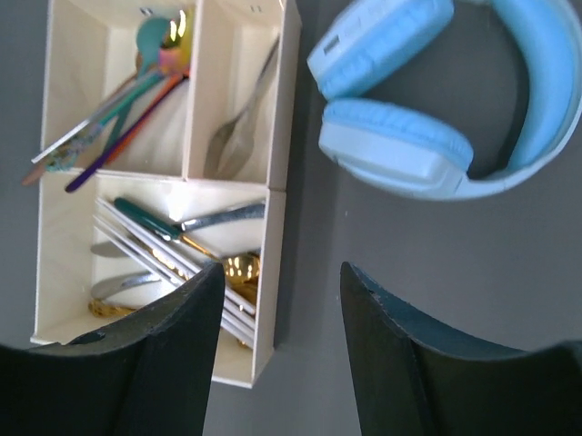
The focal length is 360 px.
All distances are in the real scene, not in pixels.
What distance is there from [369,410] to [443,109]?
297 millimetres

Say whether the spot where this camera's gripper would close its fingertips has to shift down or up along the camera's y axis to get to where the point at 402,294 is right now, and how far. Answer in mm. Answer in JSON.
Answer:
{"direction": "down", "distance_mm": 50}

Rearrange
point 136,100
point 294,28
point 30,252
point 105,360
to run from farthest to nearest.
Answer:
point 30,252
point 136,100
point 294,28
point 105,360

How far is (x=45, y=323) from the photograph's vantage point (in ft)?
1.153

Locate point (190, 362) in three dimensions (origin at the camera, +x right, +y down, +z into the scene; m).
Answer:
(-0.027, 0.038, 0.094)

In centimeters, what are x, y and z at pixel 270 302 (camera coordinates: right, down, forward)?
(-1.9, 7.7, 33.4)

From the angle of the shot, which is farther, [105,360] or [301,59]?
[301,59]

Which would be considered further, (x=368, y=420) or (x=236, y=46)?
(x=236, y=46)

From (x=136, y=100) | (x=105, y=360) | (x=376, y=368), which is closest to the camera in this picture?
(x=105, y=360)

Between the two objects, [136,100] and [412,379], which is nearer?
[412,379]

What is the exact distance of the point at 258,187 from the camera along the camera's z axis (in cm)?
28.8

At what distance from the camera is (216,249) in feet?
1.217

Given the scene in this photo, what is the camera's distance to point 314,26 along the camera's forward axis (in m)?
0.343

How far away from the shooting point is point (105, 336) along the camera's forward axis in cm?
7.4

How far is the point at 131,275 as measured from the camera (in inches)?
15.48

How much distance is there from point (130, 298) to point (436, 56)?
398 millimetres

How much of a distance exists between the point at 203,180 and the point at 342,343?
0.679 feet

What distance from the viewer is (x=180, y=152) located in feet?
1.231

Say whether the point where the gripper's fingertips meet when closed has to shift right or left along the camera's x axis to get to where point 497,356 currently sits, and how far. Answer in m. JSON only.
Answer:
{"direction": "right", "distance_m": 0.028}

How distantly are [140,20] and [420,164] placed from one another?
315 millimetres

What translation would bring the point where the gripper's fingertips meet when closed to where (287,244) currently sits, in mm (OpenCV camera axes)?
(1, 4, 210)

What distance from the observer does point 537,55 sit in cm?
27.6

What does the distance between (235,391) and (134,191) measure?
0.794ft

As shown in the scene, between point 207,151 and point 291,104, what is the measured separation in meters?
0.090

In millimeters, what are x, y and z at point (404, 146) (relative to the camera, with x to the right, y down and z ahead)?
(78, -51, 244)

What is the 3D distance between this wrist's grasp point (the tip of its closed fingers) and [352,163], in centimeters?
14.6

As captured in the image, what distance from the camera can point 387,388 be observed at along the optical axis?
8.0 cm
